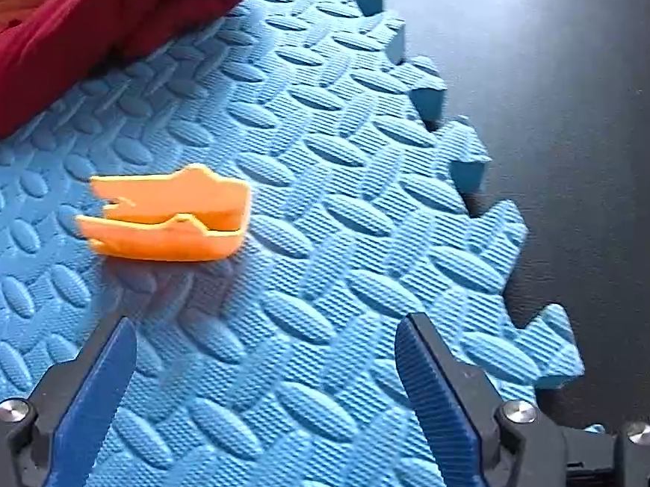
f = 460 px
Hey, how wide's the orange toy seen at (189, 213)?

About 3.2 cm.

